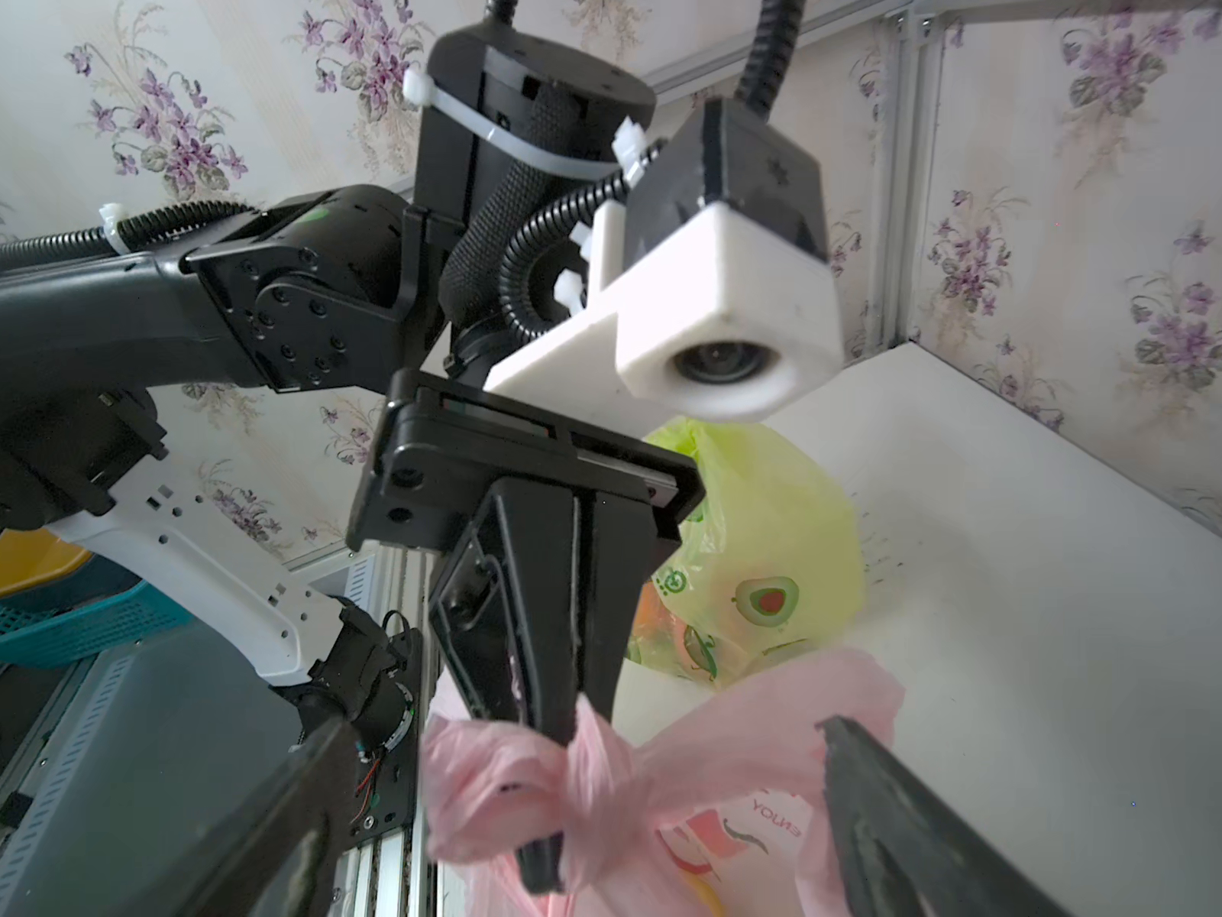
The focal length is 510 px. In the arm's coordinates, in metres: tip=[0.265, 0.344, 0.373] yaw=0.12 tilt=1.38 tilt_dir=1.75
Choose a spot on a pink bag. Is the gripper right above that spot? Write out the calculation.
Pink bag: at (510, 788)
Where the gripper would land: (588, 757)
Gap right in the picture ≈ -0.014 m
Gap up in the picture ≈ -0.005 m
Picture right, in the arm's axes = (cos(yaw), sin(yaw)) = (cos(0.12), sin(0.12)) = (0.993, 0.120)
Picture up, in the arm's axes = (-sin(yaw), cos(yaw)) = (-0.120, 0.993)
Move = gap right × picture right + gap up × picture up = -0.014 × (0.993, 0.120) + (-0.005) × (-0.120, 0.993) = (-0.013, -0.007) m
Target = tip + move = (0.265, 0.344) + (-0.013, -0.007) = (0.252, 0.337) m
Distance to move = √((-0.013)² + (-0.007)²) = 0.015 m
Lined up (within 0.02 m)? 0.015 < 0.02, so yes
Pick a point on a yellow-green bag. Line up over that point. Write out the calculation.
Yellow-green bag: at (760, 584)
Where the gripper would land: (588, 757)
Gap right in the picture ≈ 0.068 m
Gap up in the picture ≈ 0.204 m
Picture right, in the arm's axes = (cos(yaw), sin(yaw)) = (cos(0.12), sin(0.12)) = (0.993, 0.120)
Picture up, in the arm's axes = (-sin(yaw), cos(yaw)) = (-0.120, 0.993)
Move = gap right × picture right + gap up × picture up = 0.068 × (0.993, 0.120) + 0.204 × (-0.120, 0.993) = (0.043, 0.211) m
Target = tip + move = (0.265, 0.344) + (0.043, 0.211) = (0.308, 0.555) m
Distance to move = √(0.043² + 0.211²) = 0.215 m
Lined up already (within 0.02 m)? 0.215 ≥ 0.02, so no
